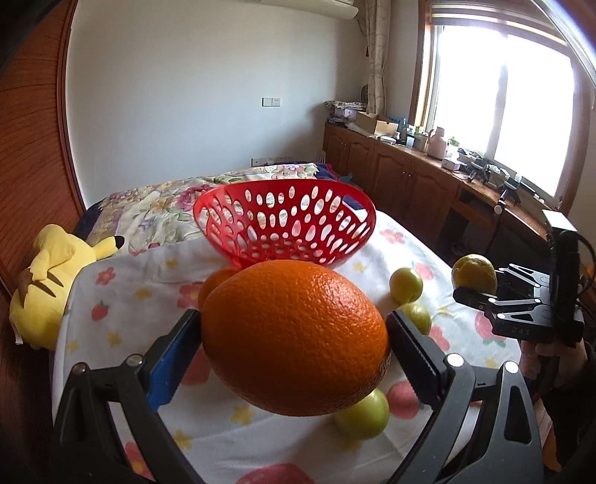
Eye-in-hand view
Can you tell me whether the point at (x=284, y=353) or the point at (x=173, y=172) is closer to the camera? The point at (x=284, y=353) is nearer the lens.
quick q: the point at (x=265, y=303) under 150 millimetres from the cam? yep
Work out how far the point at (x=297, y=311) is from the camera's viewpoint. The depth is 80 millimetres.
